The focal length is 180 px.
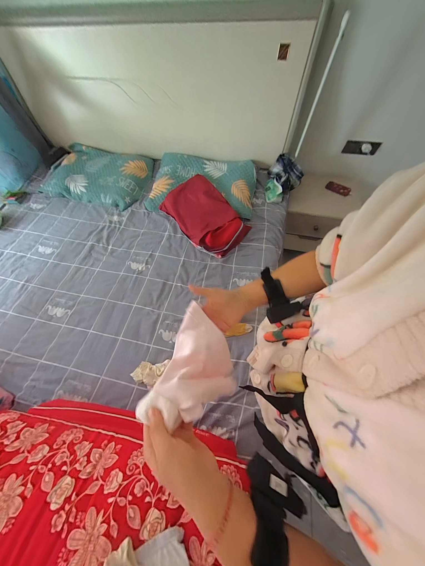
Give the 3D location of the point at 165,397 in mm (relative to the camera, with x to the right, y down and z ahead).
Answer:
(-67, 164, 257)

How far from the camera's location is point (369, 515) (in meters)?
0.146

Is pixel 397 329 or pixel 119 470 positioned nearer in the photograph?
pixel 397 329

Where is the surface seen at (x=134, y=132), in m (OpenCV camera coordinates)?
(-0.587, -1.139, 1.355)

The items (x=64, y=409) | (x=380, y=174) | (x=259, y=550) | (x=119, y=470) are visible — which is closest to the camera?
(x=259, y=550)

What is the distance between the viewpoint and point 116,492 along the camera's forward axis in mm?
340

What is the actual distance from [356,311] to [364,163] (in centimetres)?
151.0

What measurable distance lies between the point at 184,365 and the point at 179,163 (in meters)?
1.286

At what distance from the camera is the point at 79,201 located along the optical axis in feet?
3.935

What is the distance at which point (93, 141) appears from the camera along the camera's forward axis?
150.7cm

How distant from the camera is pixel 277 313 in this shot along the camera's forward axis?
0.379 metres

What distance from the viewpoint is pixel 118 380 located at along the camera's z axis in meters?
0.731

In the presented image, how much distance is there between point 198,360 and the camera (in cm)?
31.3

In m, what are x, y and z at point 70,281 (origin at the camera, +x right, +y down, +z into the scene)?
(-0.757, -0.010, 0.958)

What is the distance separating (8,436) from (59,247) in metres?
0.952

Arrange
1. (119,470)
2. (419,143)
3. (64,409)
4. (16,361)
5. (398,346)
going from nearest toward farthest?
(398,346), (119,470), (64,409), (16,361), (419,143)

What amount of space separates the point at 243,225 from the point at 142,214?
25.72 inches

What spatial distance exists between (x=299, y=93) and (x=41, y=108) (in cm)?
173.0

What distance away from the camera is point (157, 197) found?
3.708 feet

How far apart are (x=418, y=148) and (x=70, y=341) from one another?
2.094 meters

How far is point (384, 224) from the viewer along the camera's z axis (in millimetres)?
204

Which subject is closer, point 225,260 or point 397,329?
point 397,329

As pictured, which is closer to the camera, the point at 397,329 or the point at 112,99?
the point at 397,329
